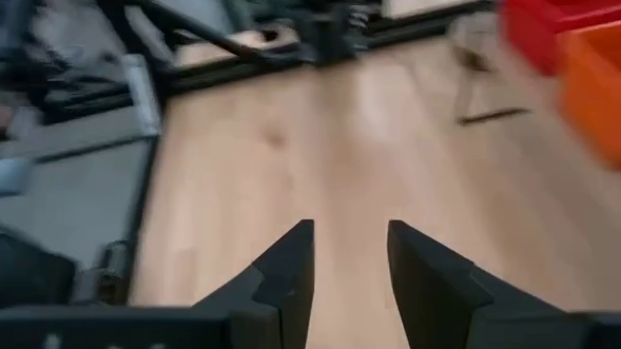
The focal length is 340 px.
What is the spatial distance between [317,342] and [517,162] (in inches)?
14.09

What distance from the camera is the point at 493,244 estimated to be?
413 mm

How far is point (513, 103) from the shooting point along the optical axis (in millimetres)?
536

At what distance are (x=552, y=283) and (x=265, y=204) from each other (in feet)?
1.204

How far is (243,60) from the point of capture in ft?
2.181

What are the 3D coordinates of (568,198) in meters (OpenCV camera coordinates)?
(0.326, 0.031, 0.423)

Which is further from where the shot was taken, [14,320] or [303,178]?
[303,178]

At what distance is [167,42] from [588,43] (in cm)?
68.6

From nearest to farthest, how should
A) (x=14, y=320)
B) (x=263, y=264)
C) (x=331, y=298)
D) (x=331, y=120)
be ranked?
(x=14, y=320)
(x=263, y=264)
(x=331, y=298)
(x=331, y=120)

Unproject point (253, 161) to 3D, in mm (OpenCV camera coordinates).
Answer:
(-90, -20, 547)

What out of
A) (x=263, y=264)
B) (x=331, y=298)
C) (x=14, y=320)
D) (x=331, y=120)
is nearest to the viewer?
(x=14, y=320)

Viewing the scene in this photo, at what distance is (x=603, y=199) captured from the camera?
1.358ft

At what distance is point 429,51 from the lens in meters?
0.644

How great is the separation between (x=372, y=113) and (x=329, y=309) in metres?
0.323

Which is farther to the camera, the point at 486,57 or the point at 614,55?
the point at 486,57

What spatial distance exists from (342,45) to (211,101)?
0.927 feet

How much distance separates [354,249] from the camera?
1.427ft

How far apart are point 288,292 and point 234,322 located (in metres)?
0.025

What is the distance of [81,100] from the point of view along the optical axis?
0.673 m

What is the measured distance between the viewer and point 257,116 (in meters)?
0.606

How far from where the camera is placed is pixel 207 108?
0.641 m

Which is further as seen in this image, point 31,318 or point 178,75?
point 178,75

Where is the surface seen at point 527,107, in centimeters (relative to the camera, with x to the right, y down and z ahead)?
(33.9, -10.5, 52.7)
